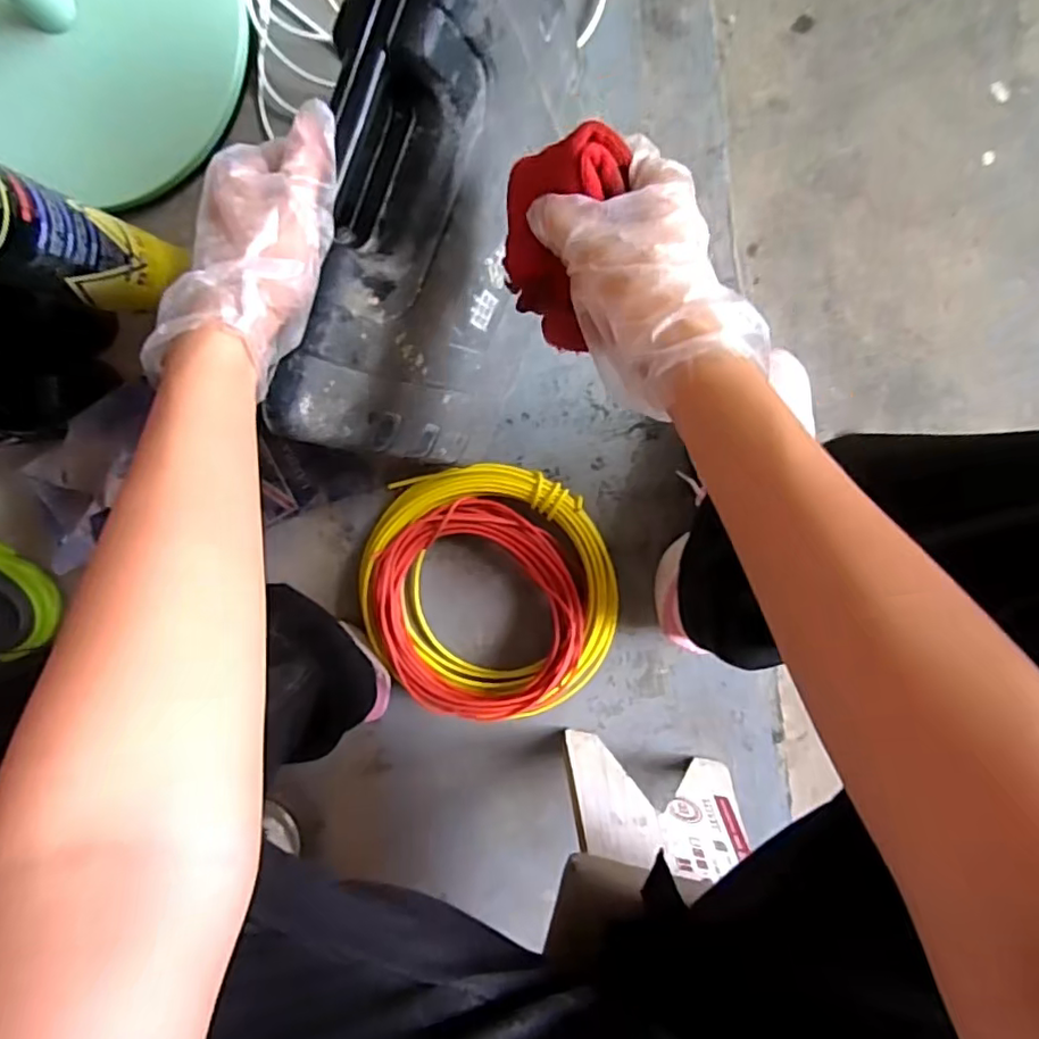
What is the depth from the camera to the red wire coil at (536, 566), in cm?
63.4
